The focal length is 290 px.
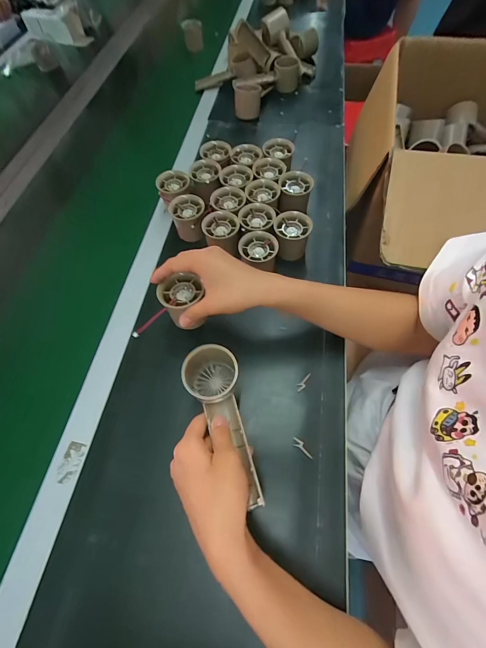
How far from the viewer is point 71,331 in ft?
2.210

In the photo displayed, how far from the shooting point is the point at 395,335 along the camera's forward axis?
362 mm

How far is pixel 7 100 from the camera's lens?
0.923 m

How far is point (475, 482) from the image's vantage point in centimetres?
17.0

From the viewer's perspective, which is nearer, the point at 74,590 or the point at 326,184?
the point at 74,590

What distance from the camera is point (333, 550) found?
0.946 feet

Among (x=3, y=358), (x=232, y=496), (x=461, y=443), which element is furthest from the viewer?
(x=3, y=358)

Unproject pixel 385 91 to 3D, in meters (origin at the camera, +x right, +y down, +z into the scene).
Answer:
(0.302, -0.492, 0.616)

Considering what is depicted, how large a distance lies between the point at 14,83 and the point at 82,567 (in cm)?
130.4

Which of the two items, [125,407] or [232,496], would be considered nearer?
[232,496]

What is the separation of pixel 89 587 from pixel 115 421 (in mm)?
166

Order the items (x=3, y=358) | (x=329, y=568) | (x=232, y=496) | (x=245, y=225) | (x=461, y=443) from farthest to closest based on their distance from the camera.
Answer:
(x=3, y=358) → (x=245, y=225) → (x=329, y=568) → (x=232, y=496) → (x=461, y=443)

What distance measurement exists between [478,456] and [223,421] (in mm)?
201

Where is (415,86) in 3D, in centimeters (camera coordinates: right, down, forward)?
(33.5, -46.1, 56.6)

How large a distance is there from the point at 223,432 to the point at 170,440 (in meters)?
0.162

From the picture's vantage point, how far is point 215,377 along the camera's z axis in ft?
1.139

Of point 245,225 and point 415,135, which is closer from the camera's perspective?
point 245,225

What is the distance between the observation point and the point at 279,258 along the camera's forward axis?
0.464 metres

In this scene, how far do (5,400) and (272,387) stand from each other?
23.72 inches

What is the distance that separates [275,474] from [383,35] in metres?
2.437

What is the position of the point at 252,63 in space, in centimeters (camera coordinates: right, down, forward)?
(2.2, -62.3, 69.5)

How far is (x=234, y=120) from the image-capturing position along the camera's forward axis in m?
0.656

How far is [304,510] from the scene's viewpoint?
0.310m
